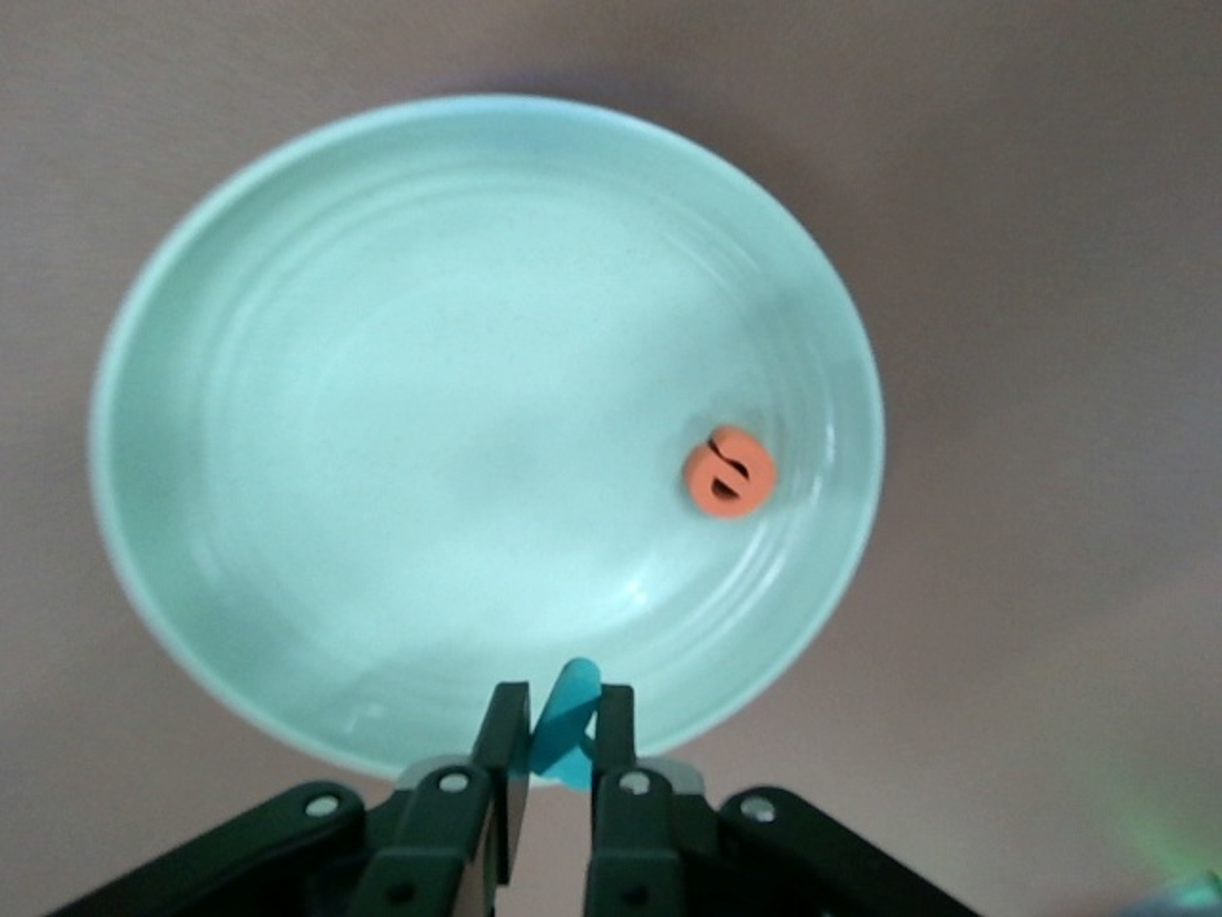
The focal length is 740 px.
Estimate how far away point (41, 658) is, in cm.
22.5
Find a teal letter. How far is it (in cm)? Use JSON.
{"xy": [566, 717], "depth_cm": 14.8}
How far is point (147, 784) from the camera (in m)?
0.25
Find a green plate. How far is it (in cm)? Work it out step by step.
Position in the image: (382, 383)
Endpoints: (91, 466), (880, 397)
Apparent size = √((880 - 91)² + (466 - 397)²) = 792 px
True size ≈ 19.2 cm
Distance from the camera = focal length · true size / apparent size = 740 · 19.2 / 792 = 17.9 cm
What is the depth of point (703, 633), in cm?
24.0
